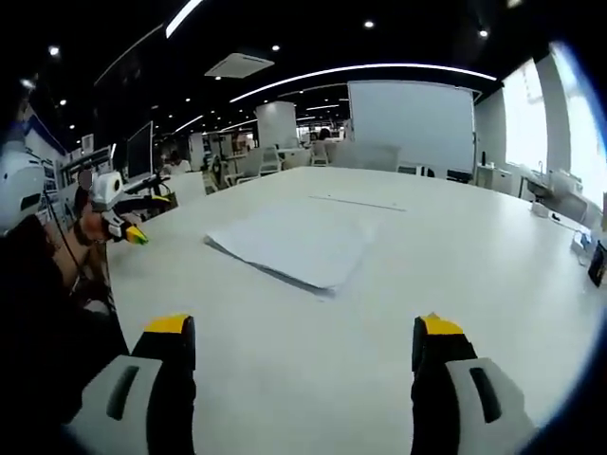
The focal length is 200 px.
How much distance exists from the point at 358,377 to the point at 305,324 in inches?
3.18

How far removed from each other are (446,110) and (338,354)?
1.456 meters

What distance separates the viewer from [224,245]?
0.361 meters

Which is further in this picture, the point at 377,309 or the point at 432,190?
the point at 432,190

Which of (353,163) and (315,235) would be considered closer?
(315,235)

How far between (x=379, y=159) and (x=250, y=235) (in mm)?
993

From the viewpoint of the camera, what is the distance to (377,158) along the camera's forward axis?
1.096 m

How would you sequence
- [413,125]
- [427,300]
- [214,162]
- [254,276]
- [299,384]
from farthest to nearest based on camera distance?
[214,162] > [413,125] > [254,276] > [427,300] > [299,384]

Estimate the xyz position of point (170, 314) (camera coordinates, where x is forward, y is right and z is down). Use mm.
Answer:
(204, -177, 111)

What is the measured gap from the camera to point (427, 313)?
7.11 inches

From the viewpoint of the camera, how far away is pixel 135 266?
0.311 m

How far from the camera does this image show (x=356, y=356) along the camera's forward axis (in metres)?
0.152

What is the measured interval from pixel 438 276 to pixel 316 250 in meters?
0.197

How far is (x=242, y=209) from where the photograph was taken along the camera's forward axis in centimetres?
55.9

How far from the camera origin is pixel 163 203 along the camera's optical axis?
15.40 inches

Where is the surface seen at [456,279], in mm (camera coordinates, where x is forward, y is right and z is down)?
(218, 218, 69)

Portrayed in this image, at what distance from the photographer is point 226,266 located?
30.2cm
